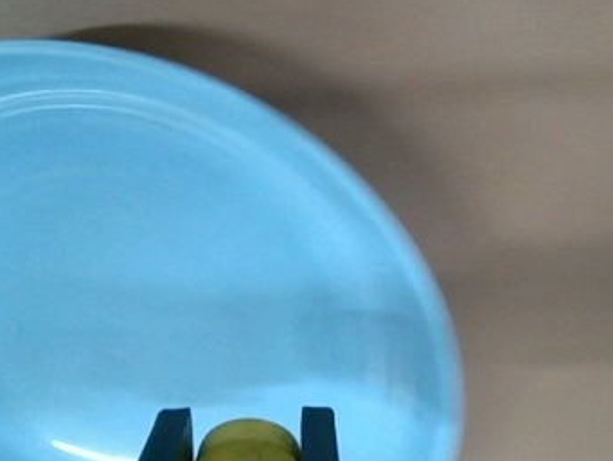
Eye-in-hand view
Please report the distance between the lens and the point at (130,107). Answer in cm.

16.9

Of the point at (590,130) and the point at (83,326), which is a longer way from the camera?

point at (83,326)

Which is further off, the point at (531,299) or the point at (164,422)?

point at (531,299)

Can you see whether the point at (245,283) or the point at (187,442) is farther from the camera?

point at (245,283)

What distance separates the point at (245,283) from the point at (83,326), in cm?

5.3

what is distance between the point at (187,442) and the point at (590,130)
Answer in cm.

12.0

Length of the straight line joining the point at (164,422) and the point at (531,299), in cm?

10.2

